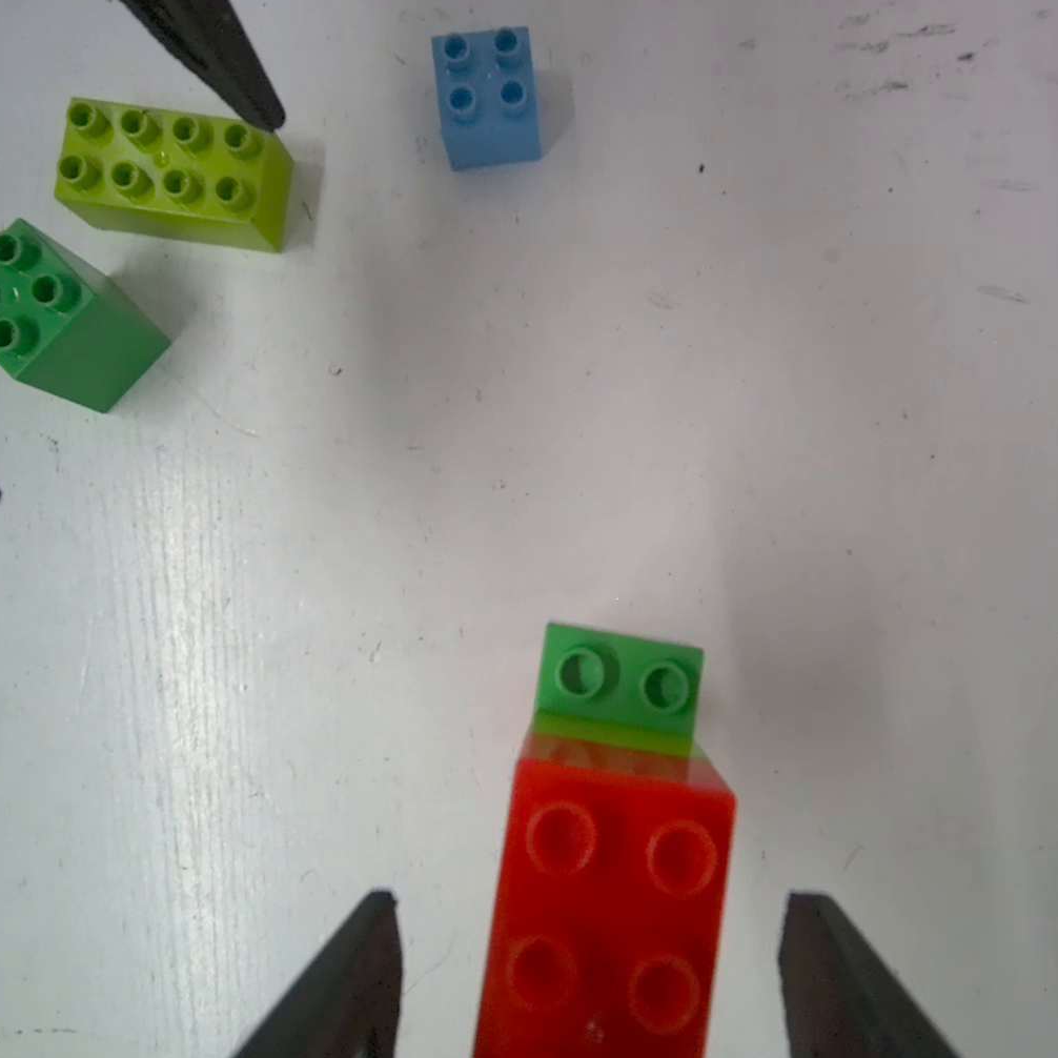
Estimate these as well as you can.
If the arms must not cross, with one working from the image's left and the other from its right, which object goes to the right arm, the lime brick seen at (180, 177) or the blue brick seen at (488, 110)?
the blue brick
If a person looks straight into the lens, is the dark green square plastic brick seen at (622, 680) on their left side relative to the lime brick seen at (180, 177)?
yes
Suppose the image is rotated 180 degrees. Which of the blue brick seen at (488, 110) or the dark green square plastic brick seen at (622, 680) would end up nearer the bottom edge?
the blue brick
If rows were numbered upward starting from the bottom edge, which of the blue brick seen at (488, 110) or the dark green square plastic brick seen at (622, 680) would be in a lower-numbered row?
the dark green square plastic brick
